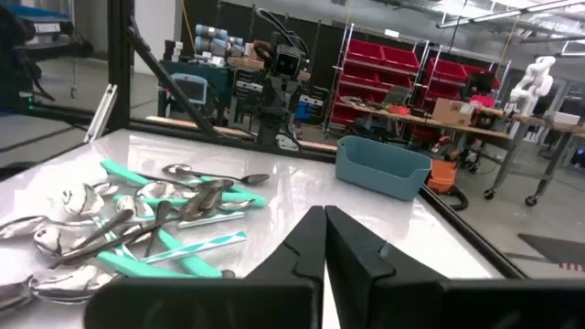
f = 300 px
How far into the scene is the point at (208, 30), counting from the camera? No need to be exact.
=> about 2.7 m
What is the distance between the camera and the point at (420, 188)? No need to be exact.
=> about 0.7 m
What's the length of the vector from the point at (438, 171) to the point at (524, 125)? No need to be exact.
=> about 1.1 m
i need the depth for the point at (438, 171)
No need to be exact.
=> about 3.0 m
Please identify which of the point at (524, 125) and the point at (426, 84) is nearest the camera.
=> the point at (524, 125)
